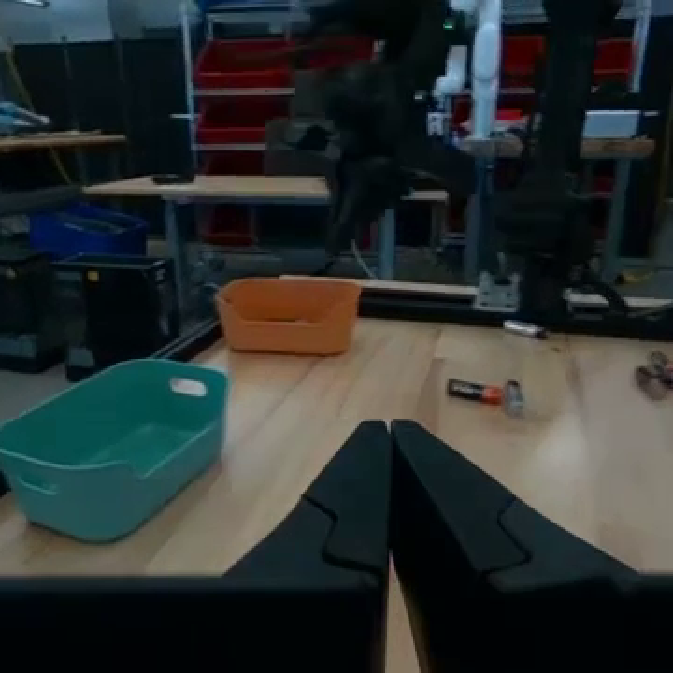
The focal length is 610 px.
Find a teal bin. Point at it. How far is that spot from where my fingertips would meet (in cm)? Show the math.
Where the fingertips would meet: pixel (385, 448), depth ≈ 11.0 cm
Teal bin: pixel (66, 468), depth ≈ 35.1 cm
Ahead = object depth − fingertip depth = 35.1 − 11.0 = 24.1 cm
Right of the fingertips ≈ -16.3 cm
Down from the fingertips ≈ 5.4 cm
Straight-line distance = √(ahead² + right² + down²) = √(24.1² + (-16.3)² + 5.4²) = 29.6 cm
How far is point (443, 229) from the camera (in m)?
3.624
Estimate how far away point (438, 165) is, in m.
0.452
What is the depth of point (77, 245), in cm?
326.8
